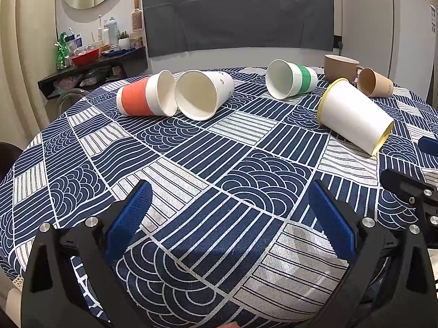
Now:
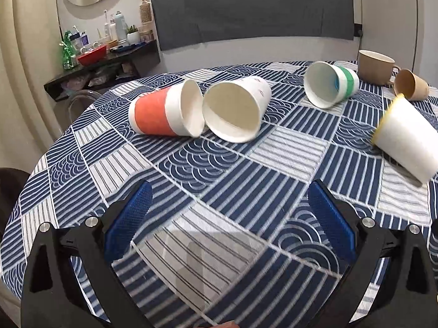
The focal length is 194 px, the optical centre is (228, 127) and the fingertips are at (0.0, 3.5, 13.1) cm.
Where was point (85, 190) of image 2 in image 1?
[74, 154]
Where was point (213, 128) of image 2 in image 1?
[183, 110]
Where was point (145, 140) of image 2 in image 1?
[128, 120]
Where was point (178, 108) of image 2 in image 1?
[155, 93]
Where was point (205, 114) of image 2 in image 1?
[176, 98]
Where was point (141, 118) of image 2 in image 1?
[126, 101]
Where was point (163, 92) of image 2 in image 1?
[145, 80]
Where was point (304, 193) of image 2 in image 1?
[248, 154]
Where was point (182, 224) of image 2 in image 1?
[148, 171]
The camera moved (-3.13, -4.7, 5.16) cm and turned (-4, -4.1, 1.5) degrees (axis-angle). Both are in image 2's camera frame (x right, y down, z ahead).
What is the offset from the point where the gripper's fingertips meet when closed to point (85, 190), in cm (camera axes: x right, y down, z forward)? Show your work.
In image 1: (74, 154)
Lens distortion: too large to triangulate
Depth by eye ≈ 17.7 cm
Right of the camera ≈ -17.3 cm
Down from the camera ≈ 7.7 cm
Offset = (right, down, depth) − fingertips = (-17.3, 7.7, 17.7) − (0.0, 3.5, 13.1) = (-17.3, 4.2, 4.6) cm
If I closed now, would that point be between the fingertips? no
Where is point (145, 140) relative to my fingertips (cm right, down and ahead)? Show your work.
In image 1: (128, 120)
Lens distortion: large, but it has little effect on this depth
Corrected for the turn = (128, 120) rotated by (4, 4.1, -1.5) degrees = (144, 109)
Shift in y = 109 − 140 = -31 px
Pixels from centre = 109 − 127 = -18 px
Depth = (focal length × move down − pixels from centre × move ahead) ÷ shift = (194 × (-4.7) − (-18) × 5.16) ÷ (-31) = (-911.8 − (-92.88)) ÷ (-31) = -818.92 ÷ (-31) = 26.4 cm
Right of the camera ≈ -12.2 cm
Down from the camera ≈ 1.9 cm
Offset = (right, down, depth) − fingertips = (-12.2, 1.9, 26.4) − (0.0, 3.5, 13.1) = (-12.2, -1.6, 13.3) cm
If I closed now, would that point be between the fingertips? no
